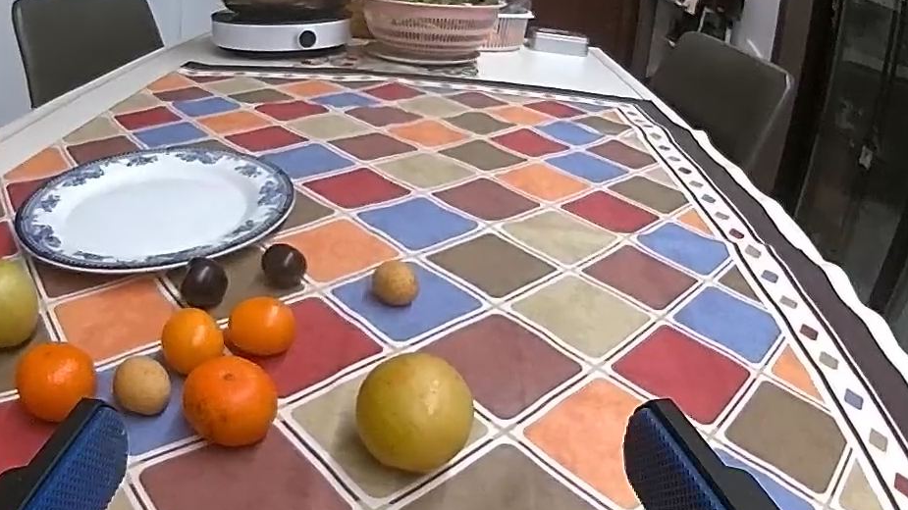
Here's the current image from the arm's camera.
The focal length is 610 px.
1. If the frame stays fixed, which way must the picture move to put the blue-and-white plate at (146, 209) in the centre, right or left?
right
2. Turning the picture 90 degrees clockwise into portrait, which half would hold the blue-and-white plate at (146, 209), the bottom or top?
top
